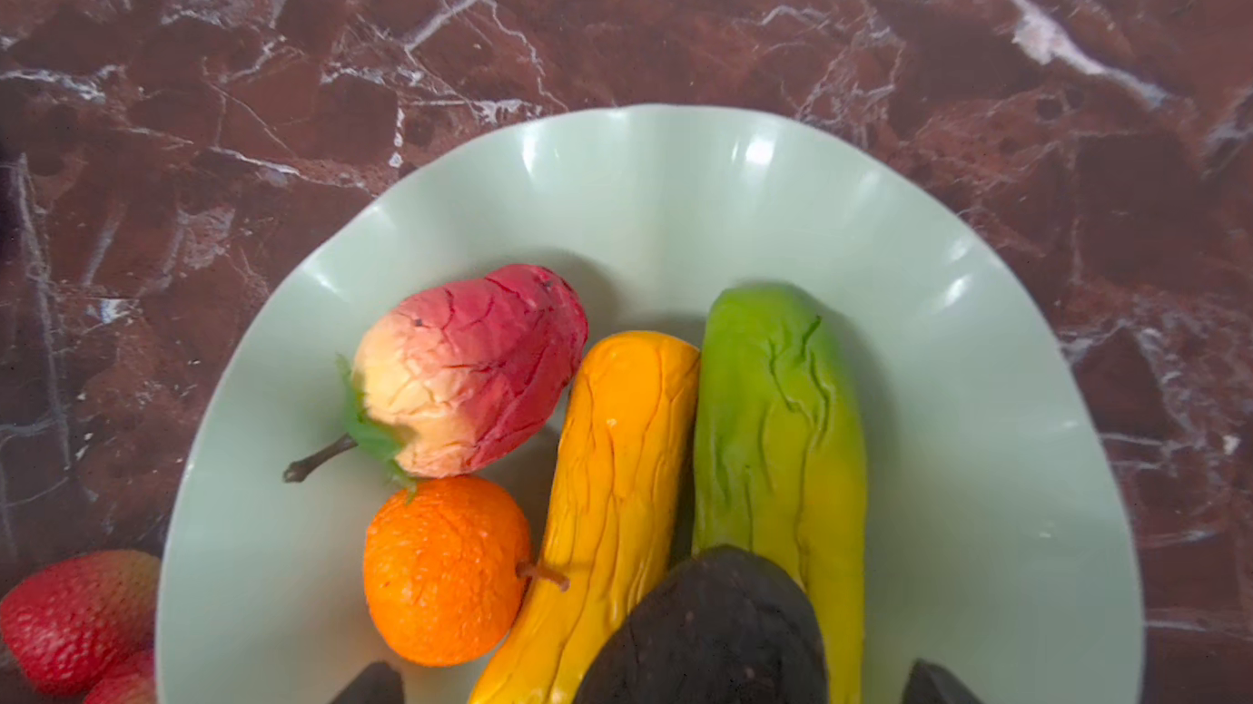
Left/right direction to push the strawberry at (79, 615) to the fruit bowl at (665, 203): right.
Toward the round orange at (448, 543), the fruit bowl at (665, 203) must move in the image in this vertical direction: down.
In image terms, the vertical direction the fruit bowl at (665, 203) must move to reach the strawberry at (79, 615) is down.
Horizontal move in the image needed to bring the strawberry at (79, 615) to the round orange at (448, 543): right.
